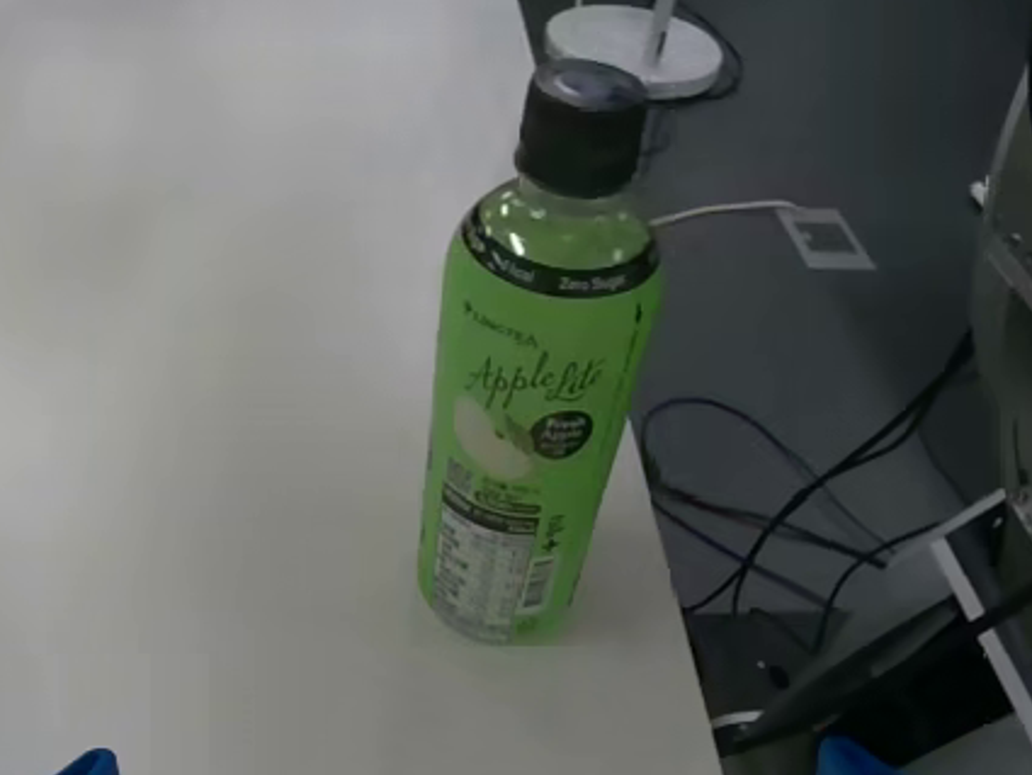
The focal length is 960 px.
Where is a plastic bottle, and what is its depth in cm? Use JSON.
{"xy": [547, 307], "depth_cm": 24.9}
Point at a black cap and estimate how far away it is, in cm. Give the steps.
Position in the image: (571, 127)
Opposite edges: (569, 196), (595, 65)
Span in the image = sqrt((595 - 569)^2 + (196 - 65)^2) = 134 px
Real span ≈ 3.2 cm
Distance = focal length * real span / span in the image = 960 * 3.2 / 134 = 22.9 cm
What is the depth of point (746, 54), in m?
2.543
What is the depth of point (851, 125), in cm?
231.0
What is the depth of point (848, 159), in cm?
219.8
